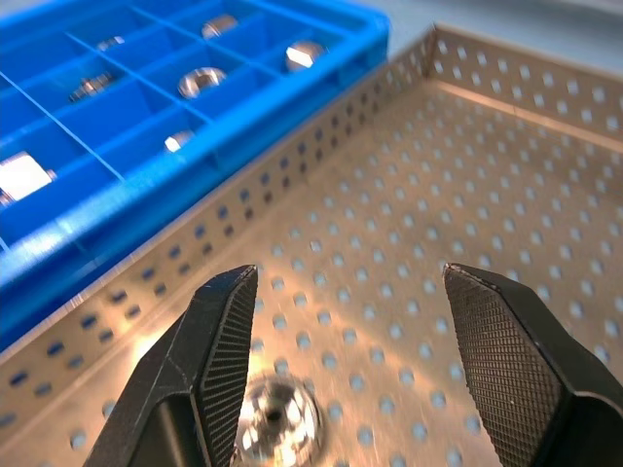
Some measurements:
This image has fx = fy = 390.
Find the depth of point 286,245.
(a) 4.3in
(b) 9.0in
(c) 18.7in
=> (b) 9.0in
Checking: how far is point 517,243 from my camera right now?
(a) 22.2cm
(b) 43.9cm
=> (a) 22.2cm
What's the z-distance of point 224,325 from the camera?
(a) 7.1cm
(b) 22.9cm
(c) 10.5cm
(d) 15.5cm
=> (a) 7.1cm
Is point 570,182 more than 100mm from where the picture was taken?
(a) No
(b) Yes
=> (b) Yes
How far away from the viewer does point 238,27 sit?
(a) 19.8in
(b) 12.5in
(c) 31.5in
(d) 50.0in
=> (b) 12.5in
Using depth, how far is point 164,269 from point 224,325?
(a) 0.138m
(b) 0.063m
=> (a) 0.138m
